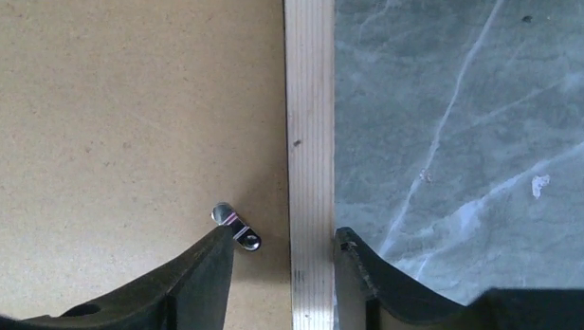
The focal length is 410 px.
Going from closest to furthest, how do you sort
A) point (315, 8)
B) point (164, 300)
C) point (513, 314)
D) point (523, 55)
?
point (513, 314), point (164, 300), point (315, 8), point (523, 55)

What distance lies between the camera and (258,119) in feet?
0.485

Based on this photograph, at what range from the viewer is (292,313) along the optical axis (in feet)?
0.533

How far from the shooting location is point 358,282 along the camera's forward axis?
3.58 inches

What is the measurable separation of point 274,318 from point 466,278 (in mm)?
85

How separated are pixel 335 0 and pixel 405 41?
0.030 metres

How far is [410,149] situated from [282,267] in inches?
2.69

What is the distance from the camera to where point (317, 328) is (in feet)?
0.540

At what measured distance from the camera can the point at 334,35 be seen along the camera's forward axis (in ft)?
0.459

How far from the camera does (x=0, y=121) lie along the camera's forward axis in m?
0.144

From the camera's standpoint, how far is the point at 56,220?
0.153m

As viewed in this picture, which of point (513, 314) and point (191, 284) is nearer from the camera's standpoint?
point (513, 314)

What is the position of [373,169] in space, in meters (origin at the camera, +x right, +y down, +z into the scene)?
(0.032, 0.002, 0.163)

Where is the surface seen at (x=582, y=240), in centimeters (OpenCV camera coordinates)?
(12.7, 3.3, 17.5)

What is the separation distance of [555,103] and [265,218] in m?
0.123

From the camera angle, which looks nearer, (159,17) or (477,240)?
(159,17)

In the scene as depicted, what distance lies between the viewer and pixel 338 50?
0.153 metres

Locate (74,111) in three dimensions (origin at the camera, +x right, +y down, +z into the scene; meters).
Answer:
(-0.076, -0.019, 0.145)

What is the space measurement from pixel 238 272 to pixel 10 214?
8.6cm

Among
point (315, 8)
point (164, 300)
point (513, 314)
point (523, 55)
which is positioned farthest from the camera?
point (523, 55)

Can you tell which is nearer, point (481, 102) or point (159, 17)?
point (159, 17)

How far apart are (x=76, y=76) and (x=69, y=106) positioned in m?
0.011

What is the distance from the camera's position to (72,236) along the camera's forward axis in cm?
15.4
